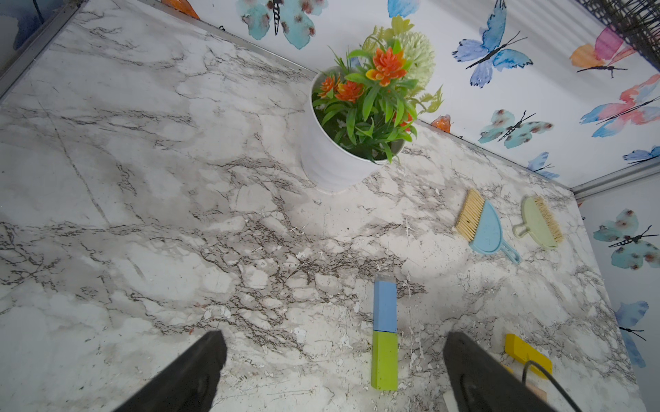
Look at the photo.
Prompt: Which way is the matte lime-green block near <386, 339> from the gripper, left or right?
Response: Right

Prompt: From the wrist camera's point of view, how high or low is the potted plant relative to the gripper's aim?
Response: Up: 78 millimetres

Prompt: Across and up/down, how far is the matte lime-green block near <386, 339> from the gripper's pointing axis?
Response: Right: 69 millimetres, down: 188 millimetres

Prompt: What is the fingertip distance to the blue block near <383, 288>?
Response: 244 millimetres

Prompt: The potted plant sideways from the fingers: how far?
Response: Right: 29 millimetres

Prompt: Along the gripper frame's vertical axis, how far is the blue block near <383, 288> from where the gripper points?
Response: Down: 149 millimetres

